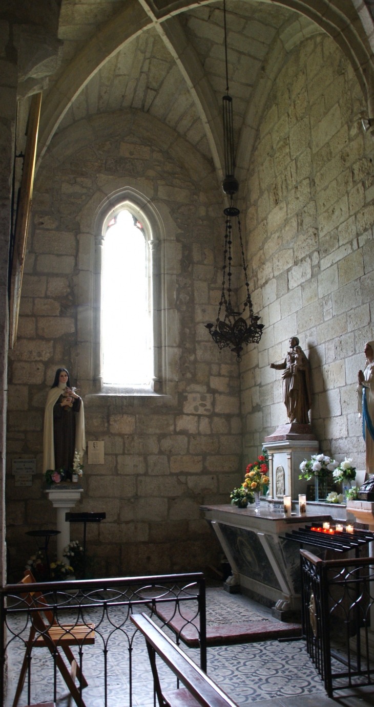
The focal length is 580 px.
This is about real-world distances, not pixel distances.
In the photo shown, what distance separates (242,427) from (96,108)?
4853mm

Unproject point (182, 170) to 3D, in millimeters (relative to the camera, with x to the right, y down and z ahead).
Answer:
(-71, -2678, 8508)

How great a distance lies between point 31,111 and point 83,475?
4.73m

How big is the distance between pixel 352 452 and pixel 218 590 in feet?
7.25

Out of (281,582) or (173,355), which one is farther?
(173,355)

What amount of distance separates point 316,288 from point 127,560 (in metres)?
3.99

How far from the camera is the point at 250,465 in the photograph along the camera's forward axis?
21.8ft

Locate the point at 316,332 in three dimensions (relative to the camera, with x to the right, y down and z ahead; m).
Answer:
(1.34, -0.22, 6.02)

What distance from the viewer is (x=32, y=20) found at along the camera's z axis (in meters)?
3.21

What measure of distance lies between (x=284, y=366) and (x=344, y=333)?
0.89 meters

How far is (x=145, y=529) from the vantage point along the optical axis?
7336 millimetres

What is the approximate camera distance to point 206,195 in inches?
335

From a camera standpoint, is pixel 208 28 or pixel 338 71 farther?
pixel 208 28

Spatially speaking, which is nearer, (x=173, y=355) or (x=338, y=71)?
(x=338, y=71)

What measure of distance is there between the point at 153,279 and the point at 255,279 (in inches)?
56.7

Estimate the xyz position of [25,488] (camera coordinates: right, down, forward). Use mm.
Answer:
(-1930, 1609, 6957)

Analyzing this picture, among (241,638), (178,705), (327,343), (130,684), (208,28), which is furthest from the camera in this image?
(208,28)

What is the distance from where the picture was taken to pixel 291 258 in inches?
263

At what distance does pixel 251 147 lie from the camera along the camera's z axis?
314 inches

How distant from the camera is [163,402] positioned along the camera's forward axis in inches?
303

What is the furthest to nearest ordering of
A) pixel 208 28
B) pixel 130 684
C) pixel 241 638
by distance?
pixel 208 28, pixel 241 638, pixel 130 684

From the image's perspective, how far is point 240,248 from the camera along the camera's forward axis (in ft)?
27.3

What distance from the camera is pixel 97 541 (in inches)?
280
